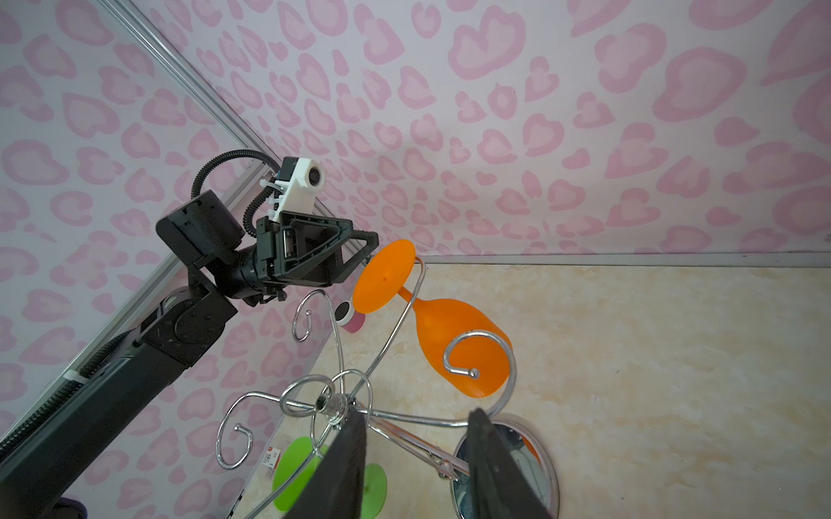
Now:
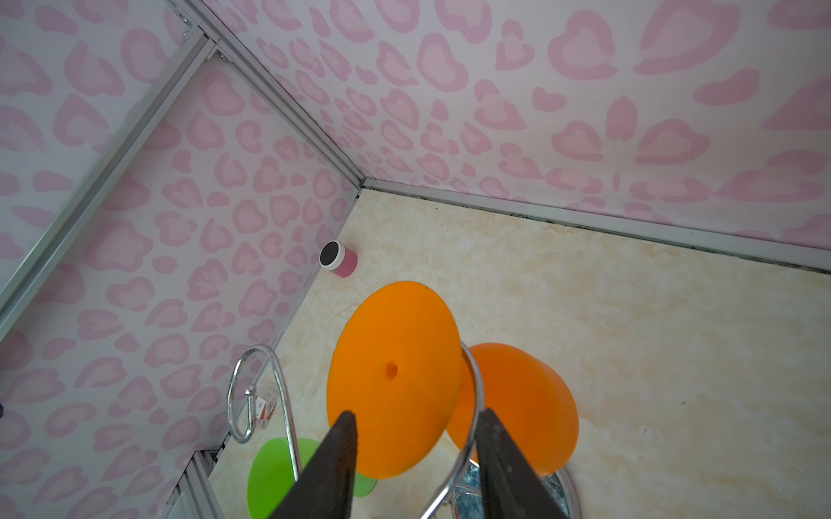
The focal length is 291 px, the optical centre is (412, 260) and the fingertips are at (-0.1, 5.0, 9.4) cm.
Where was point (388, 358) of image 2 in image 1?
[382, 270]
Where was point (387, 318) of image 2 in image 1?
[382, 258]
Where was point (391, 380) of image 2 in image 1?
[384, 282]
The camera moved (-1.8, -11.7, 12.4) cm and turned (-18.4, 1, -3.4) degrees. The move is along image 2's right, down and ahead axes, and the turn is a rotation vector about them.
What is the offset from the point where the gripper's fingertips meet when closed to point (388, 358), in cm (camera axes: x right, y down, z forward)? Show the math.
Match in image 1: (382, 270)
Lens distortion: small
With the camera's turn undone = (382, 270) rotated by (18.4, -1, 3.4) degrees = (378, 172)
Shift in y = 172 - 358 = -186 px
Pixels from centre = 172 - 260 = -88 px
Depth = (focal length × move down - pixels from centre × move ahead) / shift = (291 × (-11.7) - (-88) × 12.4) / (-186) = (-3404.7 - (-1091.2)) / (-186) = -2313.5 / (-186) = 12.4 cm
Right of the camera ≈ -1.1 cm
Down from the camera ≈ 3.9 cm
Offset = (right, down, depth) - fingertips = (-1.1, 3.9, 12.4) - (-0.1, 5.0, 9.4) = (-1.0, -1.1, 3.0) cm
Between the fingers? no
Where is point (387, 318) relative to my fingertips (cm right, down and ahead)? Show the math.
Match in image 1: (382, 258)
Lens distortion: small
With the camera's turn undone = (382, 258) rotated by (18.4, -1, 3.4) degrees = (378, 159)
Shift in y = 159 - 318 = -159 px
Pixels from centre = 159 - 260 = -101 px
Depth = (focal length × move down - pixels from centre × move ahead) / shift = (291 × (-11.7) - (-101) × 12.4) / (-159) = (-3404.7 - (-1252.4)) / (-159) = -2152.3 / (-159) = 13.5 cm
Right of the camera ≈ -1.2 cm
Down from the camera ≈ 2.5 cm
Offset = (right, down, depth) - fingertips = (-1.2, 2.5, 13.5) - (-0.1, 5.0, 9.4) = (-1.1, -2.5, 4.1) cm
Between the fingers? no
